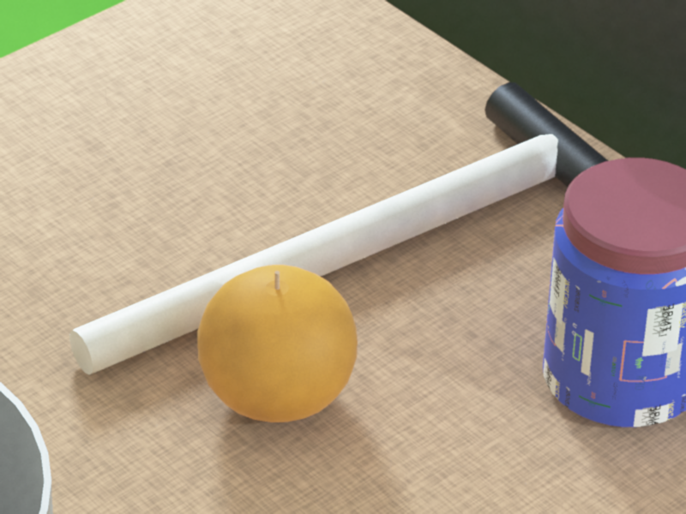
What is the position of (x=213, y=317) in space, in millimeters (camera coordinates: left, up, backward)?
(65, -30, -1251)

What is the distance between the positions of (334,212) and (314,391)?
0.625 ft

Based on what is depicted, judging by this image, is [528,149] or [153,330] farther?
[528,149]

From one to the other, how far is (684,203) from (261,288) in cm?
21.3

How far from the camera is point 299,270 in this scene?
4.156ft

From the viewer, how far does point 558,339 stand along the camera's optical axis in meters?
1.267

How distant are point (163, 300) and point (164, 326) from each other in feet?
0.048

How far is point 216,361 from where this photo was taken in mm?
1246

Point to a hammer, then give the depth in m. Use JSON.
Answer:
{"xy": [360, 229], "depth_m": 1.363}

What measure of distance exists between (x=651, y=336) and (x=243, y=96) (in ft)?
1.178

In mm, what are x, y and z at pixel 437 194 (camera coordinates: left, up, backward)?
(-52, 35, -1386)

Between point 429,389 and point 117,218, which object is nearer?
point 429,389

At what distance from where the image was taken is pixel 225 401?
4.132ft

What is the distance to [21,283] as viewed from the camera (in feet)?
4.466

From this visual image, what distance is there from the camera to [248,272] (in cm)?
126.5

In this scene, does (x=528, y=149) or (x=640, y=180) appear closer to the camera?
(x=640, y=180)

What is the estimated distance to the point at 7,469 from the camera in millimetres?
1161

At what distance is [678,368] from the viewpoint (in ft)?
4.125
